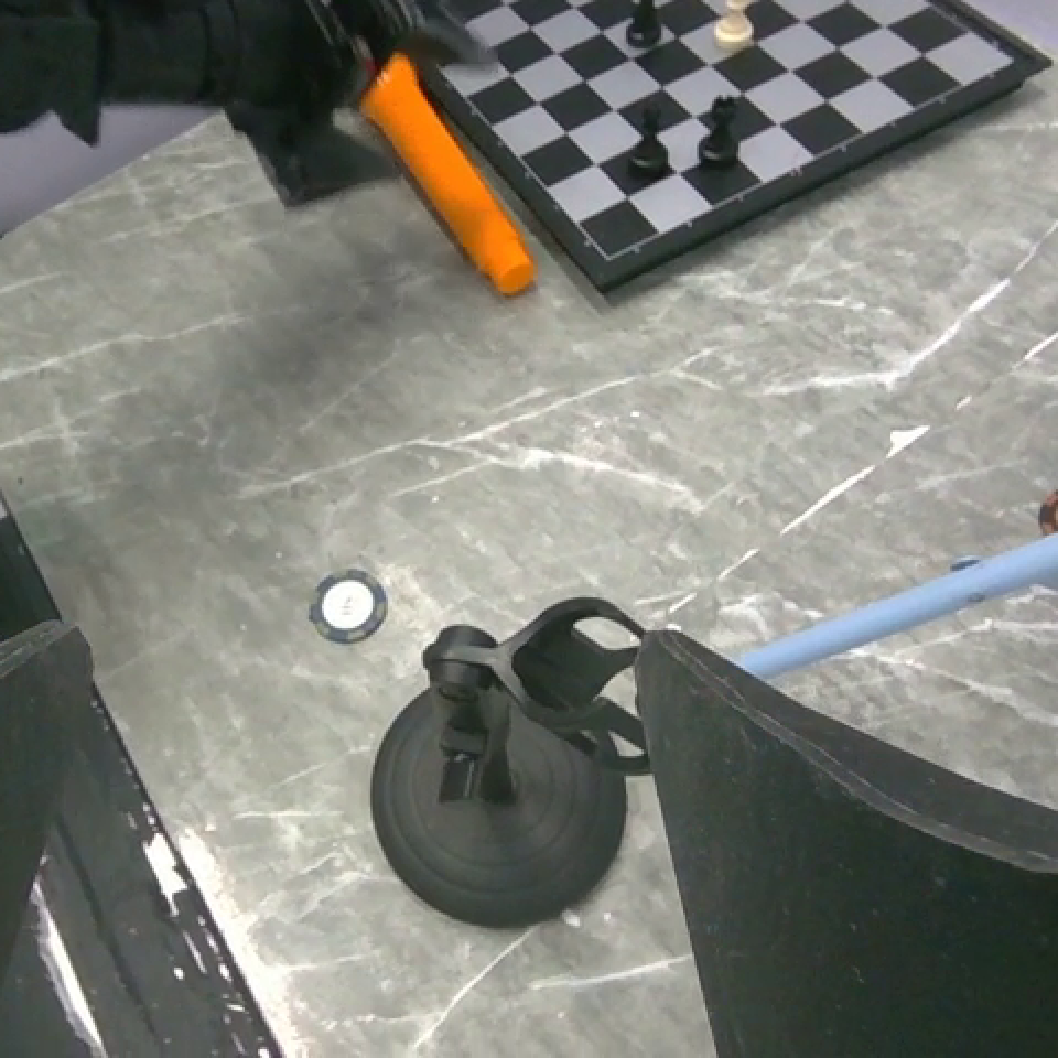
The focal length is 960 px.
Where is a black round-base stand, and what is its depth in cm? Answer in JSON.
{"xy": [468, 772], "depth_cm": 29.9}
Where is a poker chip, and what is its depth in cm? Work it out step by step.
Position in the image: (351, 600)
Endpoints: (310, 619), (384, 595)
Size in pixels = sqrt((384 - 310)**2 + (619 - 595)**2) = 78 px
Real size ~ 4.0 cm
Depth = focal length * real size / size in pixels = 960 * 4.0 / 78 = 49.2 cm
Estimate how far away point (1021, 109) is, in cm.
58.5
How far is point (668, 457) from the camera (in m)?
0.510
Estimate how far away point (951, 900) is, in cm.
6.5
